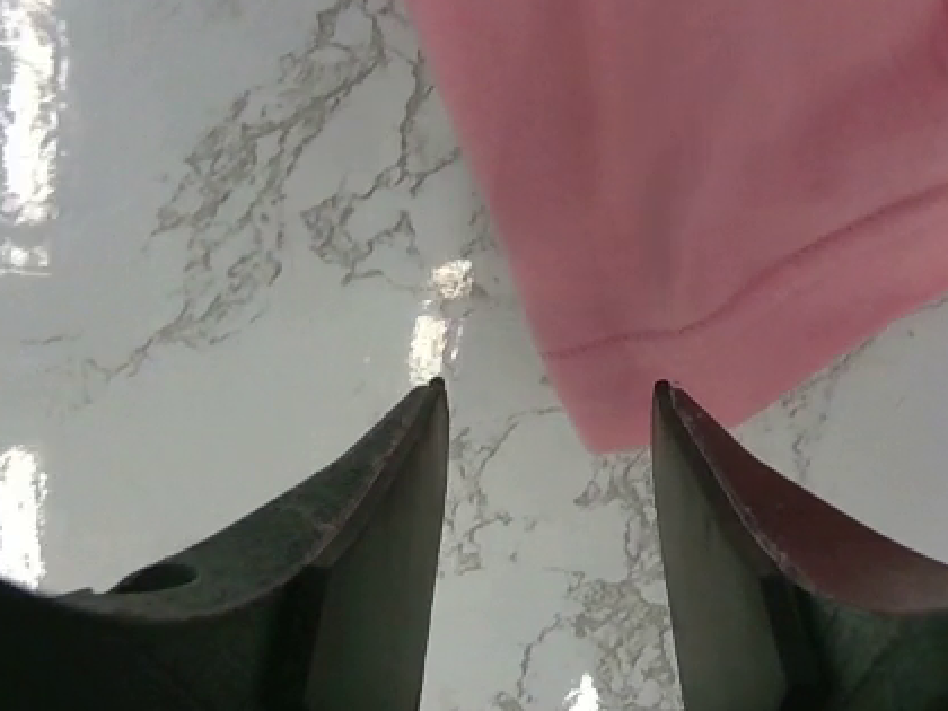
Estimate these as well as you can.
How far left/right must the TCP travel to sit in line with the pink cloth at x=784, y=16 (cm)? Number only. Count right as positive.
+4
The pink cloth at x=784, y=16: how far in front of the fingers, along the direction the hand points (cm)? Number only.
6
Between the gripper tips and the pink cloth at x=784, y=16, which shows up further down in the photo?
the gripper tips
